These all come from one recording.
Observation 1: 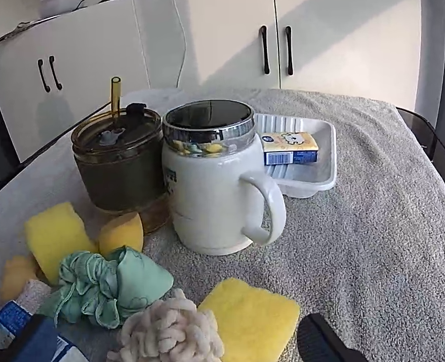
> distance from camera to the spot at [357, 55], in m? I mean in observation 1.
0.693 m
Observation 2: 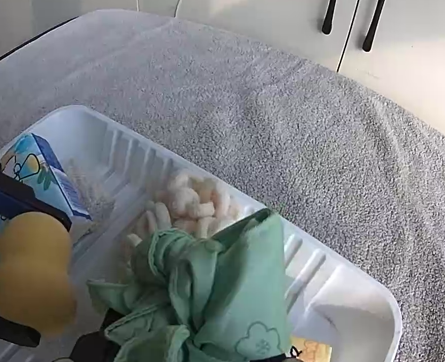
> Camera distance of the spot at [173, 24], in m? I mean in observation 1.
0.768 m
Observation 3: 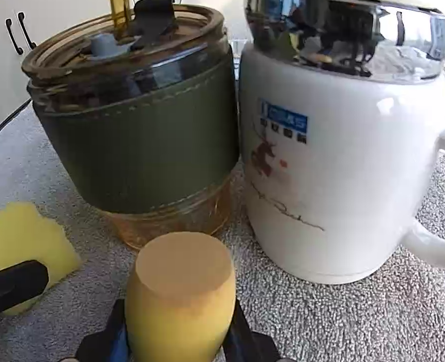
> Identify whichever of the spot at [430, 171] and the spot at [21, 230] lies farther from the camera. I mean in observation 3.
the spot at [21, 230]
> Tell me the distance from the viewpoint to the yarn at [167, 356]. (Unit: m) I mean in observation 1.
0.150 m
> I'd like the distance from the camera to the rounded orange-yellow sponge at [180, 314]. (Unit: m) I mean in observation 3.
0.084 m
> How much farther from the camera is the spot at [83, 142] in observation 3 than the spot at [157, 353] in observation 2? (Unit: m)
0.032 m
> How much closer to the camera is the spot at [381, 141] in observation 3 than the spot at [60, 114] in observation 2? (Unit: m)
0.122 m
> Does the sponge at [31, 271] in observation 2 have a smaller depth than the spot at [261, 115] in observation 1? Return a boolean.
true
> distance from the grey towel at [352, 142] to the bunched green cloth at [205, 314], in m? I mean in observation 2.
0.240 m
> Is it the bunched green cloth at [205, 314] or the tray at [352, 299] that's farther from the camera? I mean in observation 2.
the tray
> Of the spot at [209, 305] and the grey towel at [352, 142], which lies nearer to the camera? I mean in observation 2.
the spot at [209, 305]
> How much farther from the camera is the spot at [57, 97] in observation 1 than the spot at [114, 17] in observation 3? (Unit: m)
0.866 m
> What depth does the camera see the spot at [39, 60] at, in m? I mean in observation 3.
0.106 m
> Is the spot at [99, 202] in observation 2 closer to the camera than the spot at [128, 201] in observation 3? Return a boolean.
false
